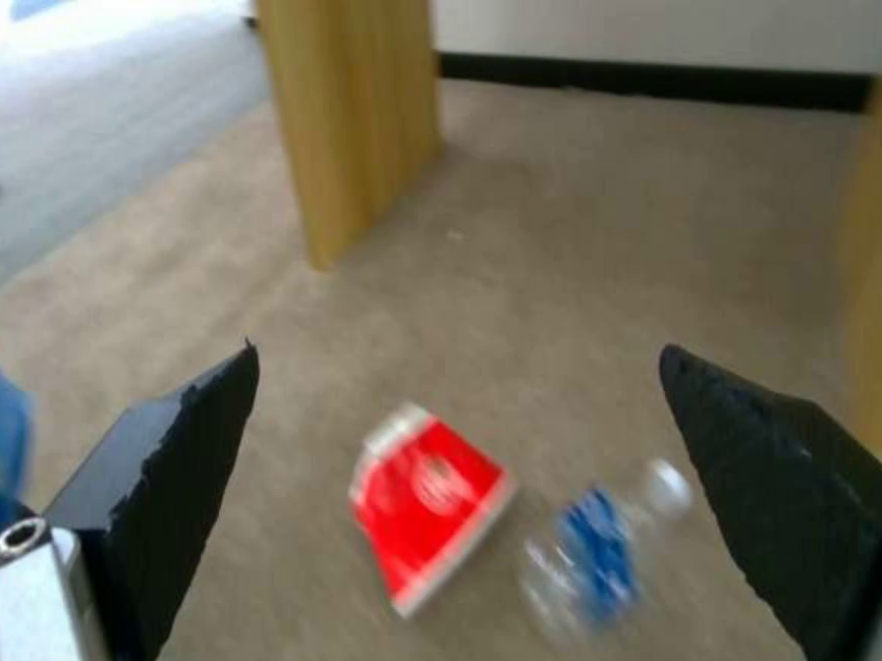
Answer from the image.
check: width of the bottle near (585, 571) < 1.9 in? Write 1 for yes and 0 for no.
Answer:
0
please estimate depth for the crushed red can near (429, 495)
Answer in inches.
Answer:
17.5 in
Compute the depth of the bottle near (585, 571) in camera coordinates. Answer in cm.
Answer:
40.0 cm
